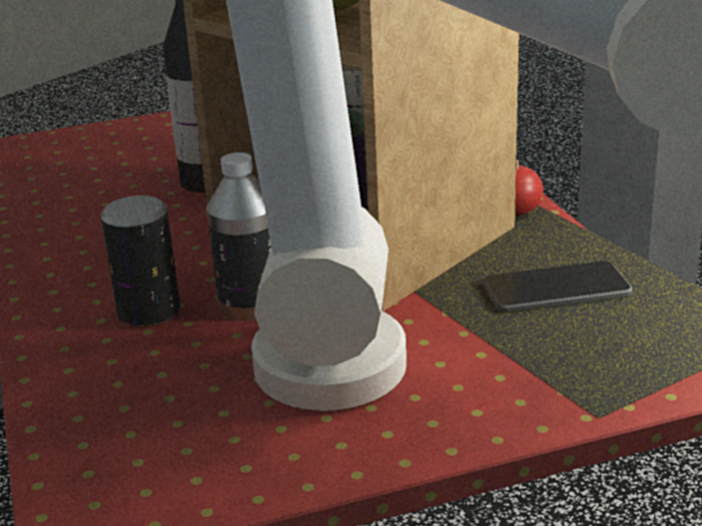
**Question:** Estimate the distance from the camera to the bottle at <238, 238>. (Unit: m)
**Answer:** 1.094

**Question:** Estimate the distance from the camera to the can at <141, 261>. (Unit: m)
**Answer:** 1.097

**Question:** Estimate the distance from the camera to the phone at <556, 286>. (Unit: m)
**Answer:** 1.152

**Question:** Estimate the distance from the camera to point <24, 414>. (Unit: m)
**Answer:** 1.010

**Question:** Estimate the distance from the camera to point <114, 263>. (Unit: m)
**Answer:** 1.106

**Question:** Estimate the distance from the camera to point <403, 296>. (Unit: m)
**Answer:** 1.163

